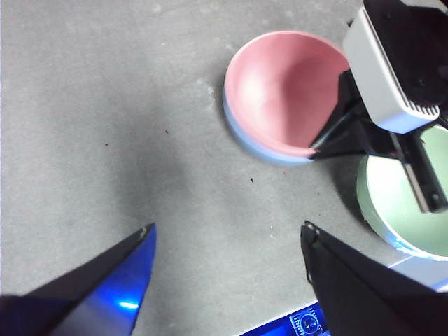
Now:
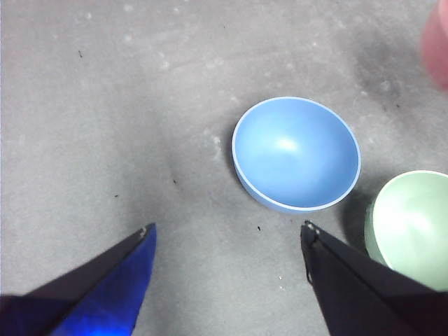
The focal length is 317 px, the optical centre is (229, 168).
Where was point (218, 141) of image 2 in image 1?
[211, 91]
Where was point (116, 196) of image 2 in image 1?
[106, 144]
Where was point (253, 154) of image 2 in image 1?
[248, 105]
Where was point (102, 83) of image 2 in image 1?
[89, 26]
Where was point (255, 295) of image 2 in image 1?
[246, 243]
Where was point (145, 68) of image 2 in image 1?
[136, 11]
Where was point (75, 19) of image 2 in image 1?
out of view
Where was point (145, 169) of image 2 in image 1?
[137, 117]
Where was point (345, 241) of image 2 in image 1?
[337, 194]
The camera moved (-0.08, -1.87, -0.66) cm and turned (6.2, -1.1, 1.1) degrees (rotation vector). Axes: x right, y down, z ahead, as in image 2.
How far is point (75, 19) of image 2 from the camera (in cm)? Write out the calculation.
Same point in image 1: out of view, so can't triangulate
Estimated depth: about 54.2 cm
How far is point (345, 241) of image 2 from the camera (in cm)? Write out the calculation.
Same point in image 1: (337, 194)
Lens distortion: small
With the camera's turn undone = (337, 194) rotated by (-6.2, 1.1, -1.1) degrees = (346, 227)
Parallax in y = 227 - 241 = -14 px
Pixels from centre = 227 - 168 = 59 px
Depth = (focal length * move down - pixels from centre * move ahead) / parallax = (317 * (-1.87) - 59 * (-0.66)) / (-14) = (-592.79 - (-38.94)) / (-14) = -553.85 / (-14) = 39.6 cm
